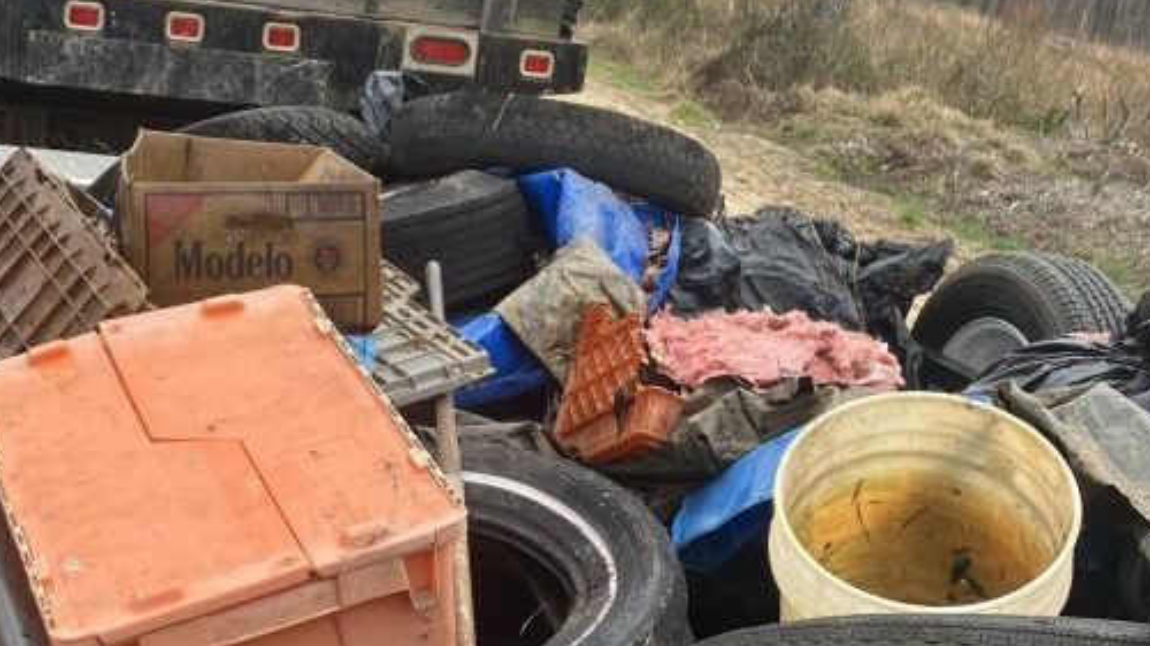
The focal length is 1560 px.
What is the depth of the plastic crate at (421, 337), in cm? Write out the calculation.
Endpoints: (383, 261), (492, 372)
Physical size ≈ 32.0 cm
Apparent size = √((492 - 383)² + (372 - 261)²) = 156 px
Depth = focal length × physical size / apparent size = 1560 × 32.0 / 156 = 320.0 cm
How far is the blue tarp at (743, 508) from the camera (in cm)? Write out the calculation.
Endpoints: (669, 526), (802, 430)
Physical size ≈ 34.9 cm
Apparent size = √((802 - 669)² + (526 - 430)²) = 164 px
Depth = focal length × physical size / apparent size = 1560 × 34.9 / 164 = 332.0 cm
